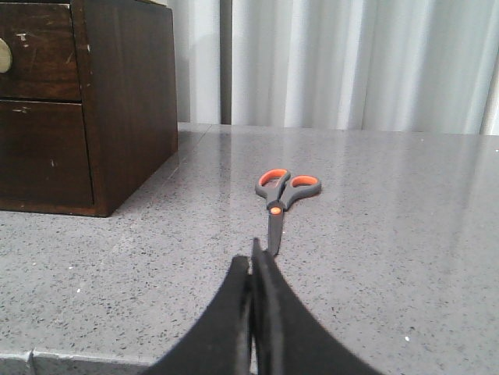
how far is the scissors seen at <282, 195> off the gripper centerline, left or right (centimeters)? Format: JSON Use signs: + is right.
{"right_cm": 3.5}
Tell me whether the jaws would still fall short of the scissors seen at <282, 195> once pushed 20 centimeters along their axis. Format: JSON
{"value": true}
